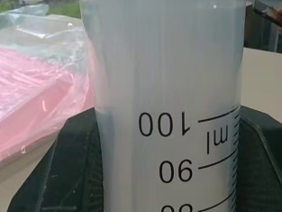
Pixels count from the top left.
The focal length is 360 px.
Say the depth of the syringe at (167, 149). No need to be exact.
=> 8 centimetres
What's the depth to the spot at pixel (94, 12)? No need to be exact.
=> 8 centimetres
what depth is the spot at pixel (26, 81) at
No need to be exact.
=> 36 centimetres
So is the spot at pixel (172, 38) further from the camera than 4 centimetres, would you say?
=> Yep
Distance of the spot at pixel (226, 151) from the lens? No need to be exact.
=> 8 centimetres
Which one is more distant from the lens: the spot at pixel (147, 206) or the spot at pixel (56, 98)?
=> The spot at pixel (56, 98)
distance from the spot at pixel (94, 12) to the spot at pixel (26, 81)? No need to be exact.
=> 30 centimetres
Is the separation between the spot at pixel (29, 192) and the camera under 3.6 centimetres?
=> Nope
